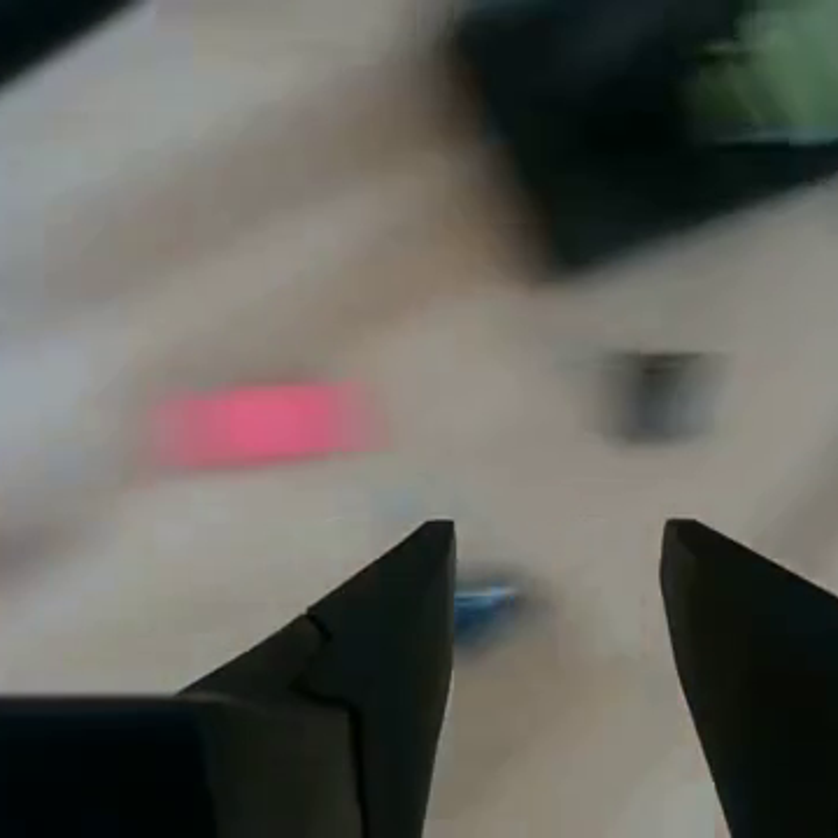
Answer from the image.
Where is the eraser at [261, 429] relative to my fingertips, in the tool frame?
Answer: left: 80 millimeters, down: 21 millimeters, forward: 111 millimeters
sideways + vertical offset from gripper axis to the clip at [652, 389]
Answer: right: 47 millimeters, down: 27 millimeters
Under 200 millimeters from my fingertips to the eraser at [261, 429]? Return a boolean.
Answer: true
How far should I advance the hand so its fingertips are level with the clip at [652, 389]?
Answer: 169 millimeters
